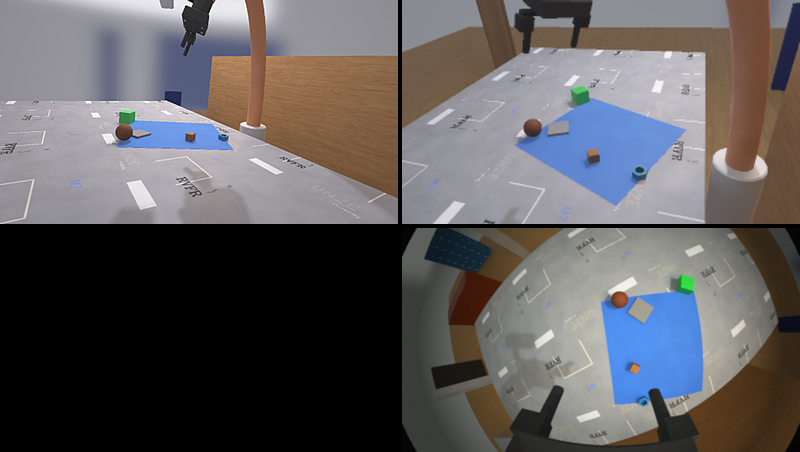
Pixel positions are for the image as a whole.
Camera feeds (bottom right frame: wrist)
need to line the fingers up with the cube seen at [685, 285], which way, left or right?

right

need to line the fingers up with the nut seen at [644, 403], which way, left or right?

right

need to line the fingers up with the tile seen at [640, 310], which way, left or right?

right

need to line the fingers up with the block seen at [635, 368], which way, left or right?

right

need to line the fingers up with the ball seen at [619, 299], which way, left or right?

right

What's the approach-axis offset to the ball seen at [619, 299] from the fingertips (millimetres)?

221 millimetres

